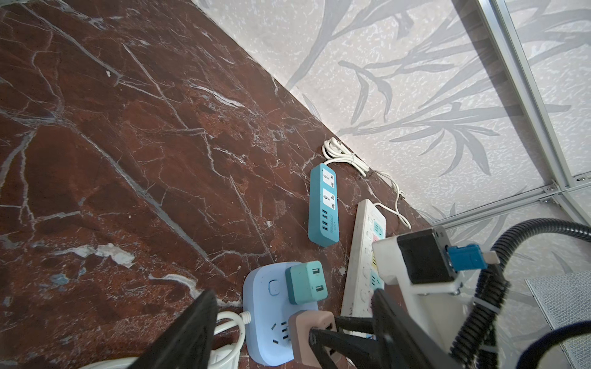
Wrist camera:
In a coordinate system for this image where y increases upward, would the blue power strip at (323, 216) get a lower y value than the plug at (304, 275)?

no

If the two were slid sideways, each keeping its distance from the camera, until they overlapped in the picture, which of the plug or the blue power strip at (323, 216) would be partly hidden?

the blue power strip

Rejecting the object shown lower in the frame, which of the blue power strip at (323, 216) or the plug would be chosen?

the blue power strip

